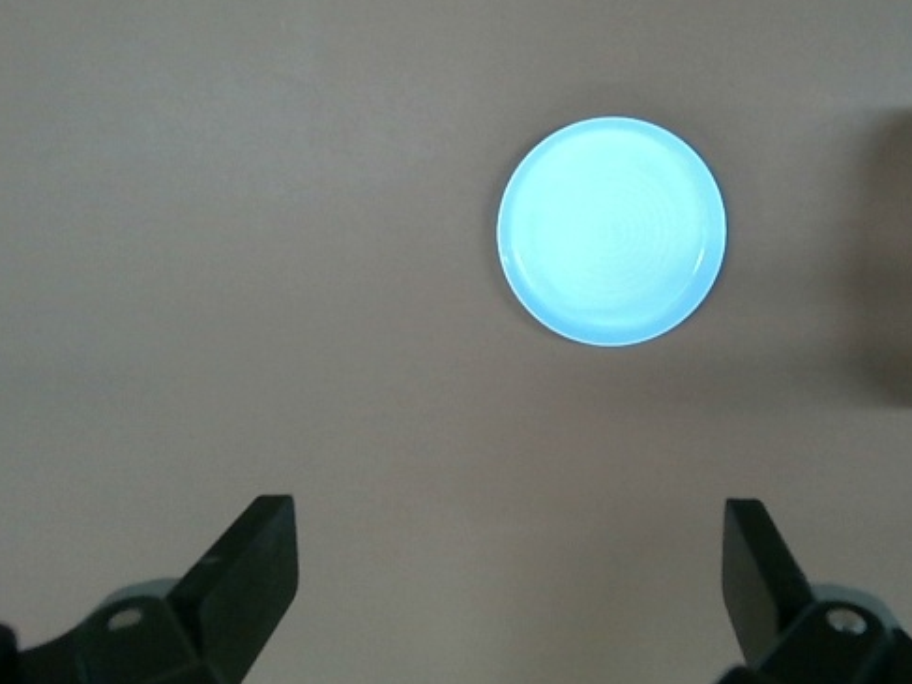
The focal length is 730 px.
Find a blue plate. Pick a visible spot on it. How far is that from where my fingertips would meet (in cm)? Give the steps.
Where the fingertips would meet: pixel (509, 539), depth ≈ 16.4 cm
Blue plate: pixel (613, 223), depth ≈ 60.2 cm
Ahead = object depth − fingertip depth = 60.2 − 16.4 = 43.8 cm
Right of the fingertips ≈ 5.9 cm
Down from the fingertips ≈ -9.6 cm
Distance = √(ahead² + right² + down²) = √(43.8² + 5.9² + (-9.6)²) = 45.2 cm
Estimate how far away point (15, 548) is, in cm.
62.1
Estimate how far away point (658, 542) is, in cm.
63.6
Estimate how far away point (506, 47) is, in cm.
58.9
